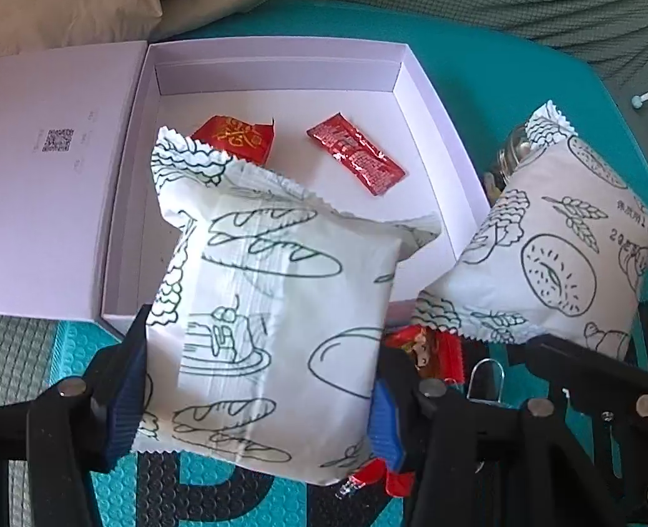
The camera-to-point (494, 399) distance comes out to 22.8 cm.
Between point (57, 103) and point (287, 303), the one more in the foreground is point (287, 303).
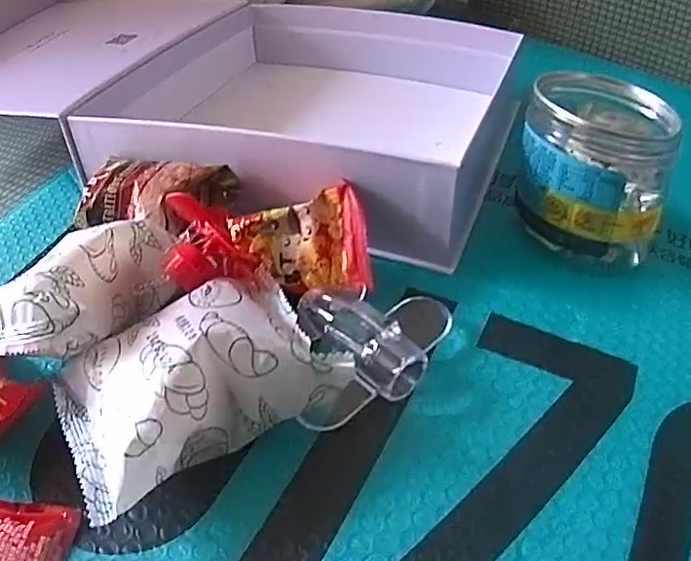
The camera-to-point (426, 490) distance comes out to 19.6 cm.
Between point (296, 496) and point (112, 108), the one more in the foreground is point (296, 496).
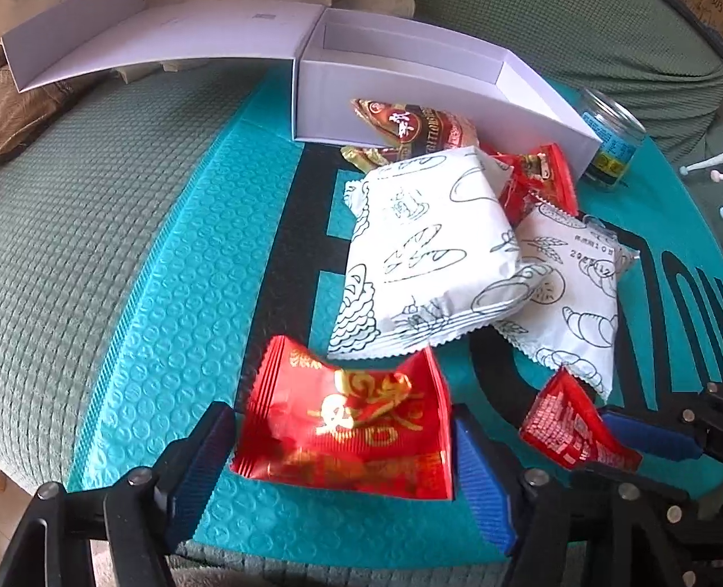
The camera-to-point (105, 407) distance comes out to 10.4 cm.
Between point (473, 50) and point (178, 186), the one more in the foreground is point (178, 186).
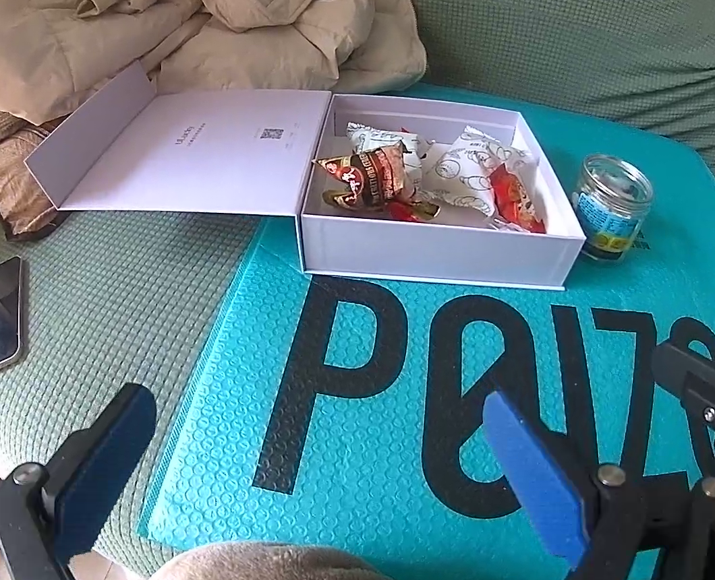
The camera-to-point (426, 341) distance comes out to 29.3 cm.
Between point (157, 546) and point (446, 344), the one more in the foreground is point (157, 546).
